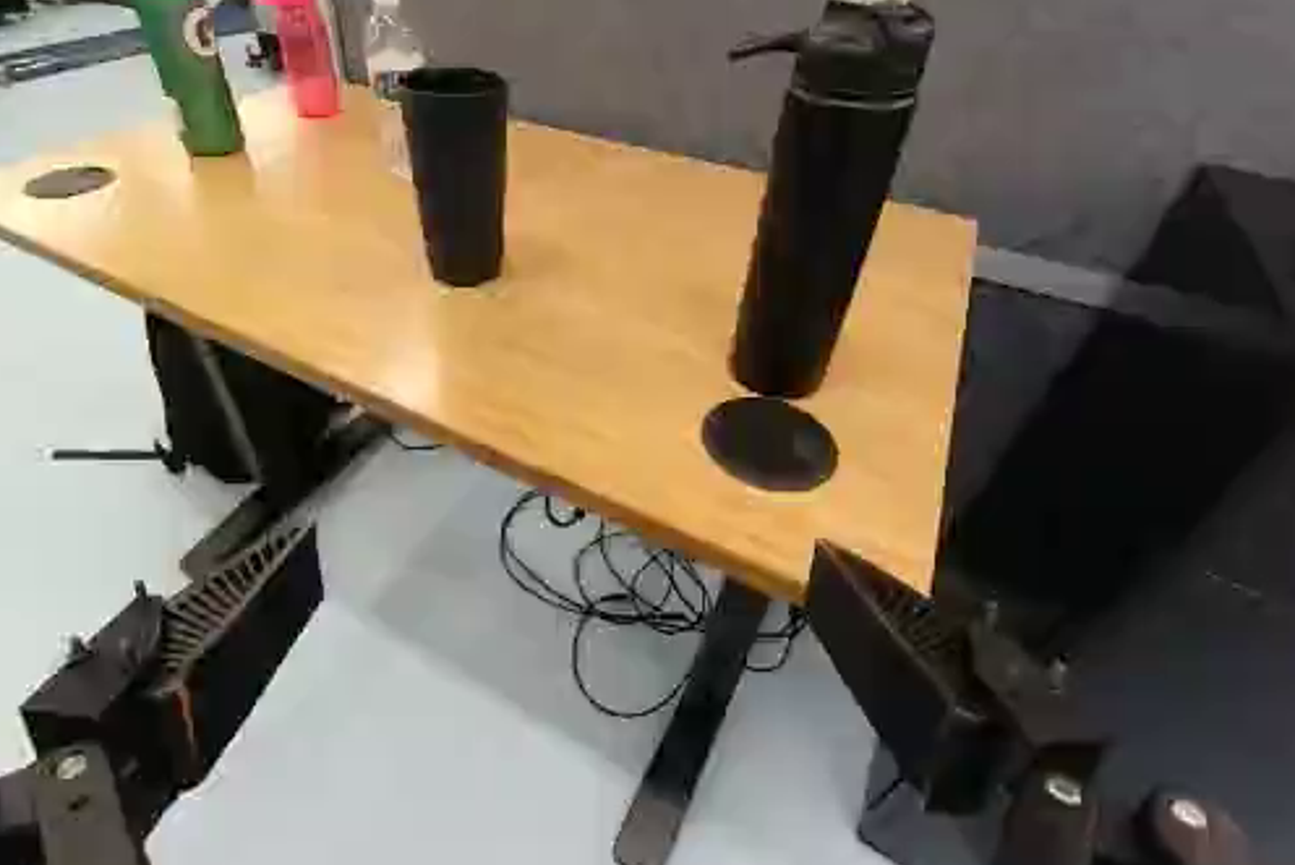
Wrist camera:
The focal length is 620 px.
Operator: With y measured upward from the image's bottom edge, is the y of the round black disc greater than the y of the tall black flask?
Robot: No.
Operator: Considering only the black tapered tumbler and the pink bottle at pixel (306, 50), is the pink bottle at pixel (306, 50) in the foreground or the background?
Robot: The background.
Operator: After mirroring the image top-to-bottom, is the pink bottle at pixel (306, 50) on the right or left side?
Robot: Left.
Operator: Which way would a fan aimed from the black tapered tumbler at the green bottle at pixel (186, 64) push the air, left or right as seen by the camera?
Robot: Left.
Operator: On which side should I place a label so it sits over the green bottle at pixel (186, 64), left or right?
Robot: Left.
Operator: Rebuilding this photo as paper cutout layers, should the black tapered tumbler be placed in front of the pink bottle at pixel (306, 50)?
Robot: Yes.
